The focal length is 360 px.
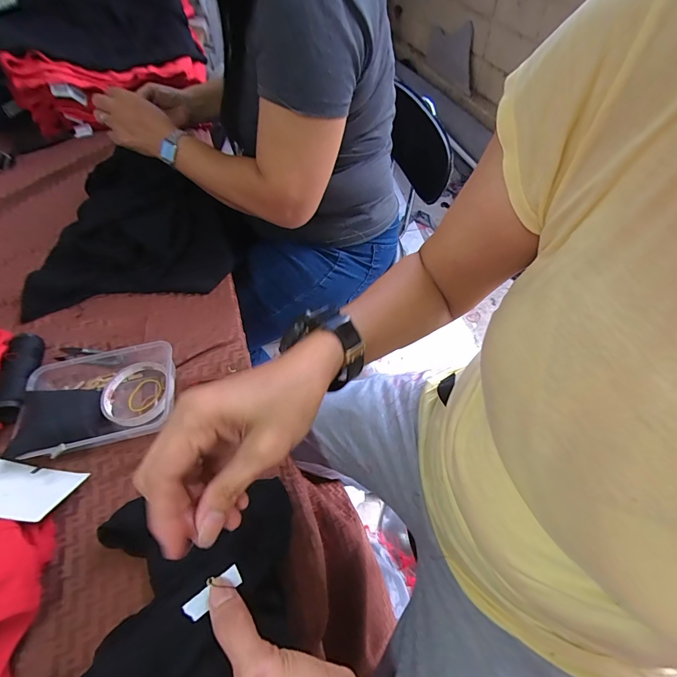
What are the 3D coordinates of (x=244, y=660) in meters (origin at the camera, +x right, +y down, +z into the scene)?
(-0.051, 0.176, 0.196)

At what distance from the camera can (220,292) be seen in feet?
1.850

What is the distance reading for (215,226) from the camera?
24.21 inches

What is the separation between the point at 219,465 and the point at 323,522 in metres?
0.549

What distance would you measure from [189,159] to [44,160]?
0.428 meters

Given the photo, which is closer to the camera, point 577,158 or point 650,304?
point 650,304

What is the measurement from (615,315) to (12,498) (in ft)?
1.816

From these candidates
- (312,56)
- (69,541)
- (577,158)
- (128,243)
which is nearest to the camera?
(577,158)

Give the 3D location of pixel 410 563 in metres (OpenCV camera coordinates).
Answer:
(0.176, 0.553, 0.869)

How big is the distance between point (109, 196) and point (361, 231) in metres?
0.425

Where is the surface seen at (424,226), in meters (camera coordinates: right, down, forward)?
(0.360, -0.463, 1.514)

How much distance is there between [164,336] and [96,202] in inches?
11.26

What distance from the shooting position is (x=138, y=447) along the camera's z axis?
43.5 centimetres

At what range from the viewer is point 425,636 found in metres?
0.413

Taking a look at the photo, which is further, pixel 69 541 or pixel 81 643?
pixel 69 541

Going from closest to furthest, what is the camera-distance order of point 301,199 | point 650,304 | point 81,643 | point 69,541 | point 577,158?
point 650,304
point 577,158
point 81,643
point 69,541
point 301,199

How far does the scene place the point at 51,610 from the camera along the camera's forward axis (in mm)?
353

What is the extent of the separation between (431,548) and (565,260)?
0.372m

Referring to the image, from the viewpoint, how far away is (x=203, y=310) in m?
0.550

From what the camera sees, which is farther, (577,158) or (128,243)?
(128,243)

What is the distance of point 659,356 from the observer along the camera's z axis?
0.182 metres

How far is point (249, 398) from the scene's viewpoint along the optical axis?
0.721 ft

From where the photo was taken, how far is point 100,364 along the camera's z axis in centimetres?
49.5
